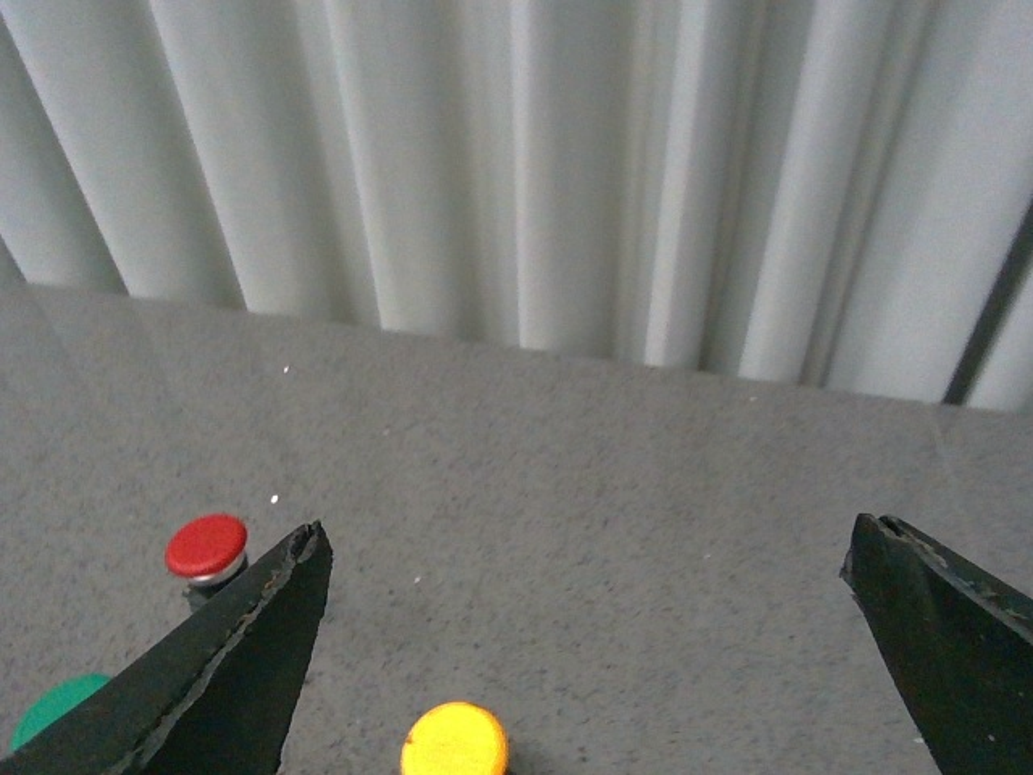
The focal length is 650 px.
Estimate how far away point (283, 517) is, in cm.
43.9
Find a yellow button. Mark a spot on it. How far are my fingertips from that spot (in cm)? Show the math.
Where the fingertips would meet: pixel (567, 539), depth ≈ 10.0 cm
Yellow button: pixel (457, 738), depth ≈ 23.9 cm
Forward = object depth - fingertip depth = 23.9 - 10.0 = 13.9 cm
Right of the fingertips ≈ -3.0 cm
Down from the fingertips ≈ 10.6 cm
Distance = √(forward² + right² + down²) = √(13.9² + (-3.0)² + 10.6²) = 17.7 cm
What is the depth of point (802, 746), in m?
0.305
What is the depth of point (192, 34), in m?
0.513
